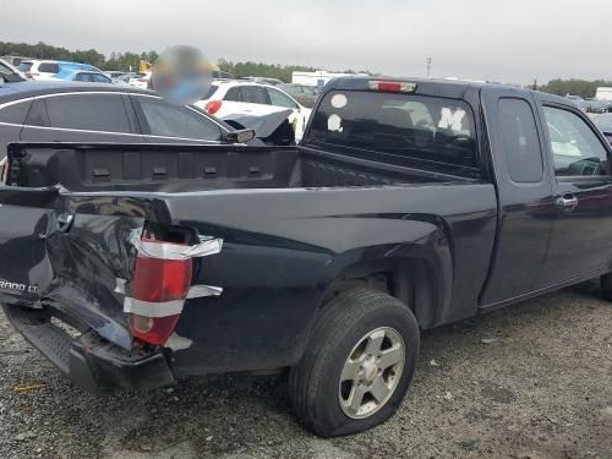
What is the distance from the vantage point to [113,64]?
31287 millimetres

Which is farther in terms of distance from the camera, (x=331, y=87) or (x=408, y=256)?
(x=331, y=87)

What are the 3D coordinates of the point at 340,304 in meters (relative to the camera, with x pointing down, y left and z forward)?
(0.36, -0.17, 3.17)

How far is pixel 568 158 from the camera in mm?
4555

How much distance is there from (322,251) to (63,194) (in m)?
1.24

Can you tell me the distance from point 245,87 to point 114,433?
37.6 feet

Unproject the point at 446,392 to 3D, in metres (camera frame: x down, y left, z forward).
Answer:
(0.98, -0.84, 3.89)

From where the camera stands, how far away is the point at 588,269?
4.89 metres

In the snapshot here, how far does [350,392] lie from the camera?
127 inches

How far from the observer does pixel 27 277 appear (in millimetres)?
3280

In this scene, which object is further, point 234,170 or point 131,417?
point 234,170

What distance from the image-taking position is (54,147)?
3748mm

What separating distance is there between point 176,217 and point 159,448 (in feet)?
4.36

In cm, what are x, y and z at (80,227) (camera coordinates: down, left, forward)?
(-1, 100, 288)

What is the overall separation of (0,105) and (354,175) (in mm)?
3300

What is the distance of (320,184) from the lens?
4752mm

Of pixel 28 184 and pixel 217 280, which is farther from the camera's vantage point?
pixel 28 184

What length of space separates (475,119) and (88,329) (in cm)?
250

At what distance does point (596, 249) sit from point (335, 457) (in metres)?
2.83

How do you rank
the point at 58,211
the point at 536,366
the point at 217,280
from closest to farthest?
the point at 217,280 → the point at 58,211 → the point at 536,366

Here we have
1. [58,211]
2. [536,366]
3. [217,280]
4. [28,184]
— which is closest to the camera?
[217,280]

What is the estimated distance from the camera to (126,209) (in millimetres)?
2533

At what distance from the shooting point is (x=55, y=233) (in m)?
3.07
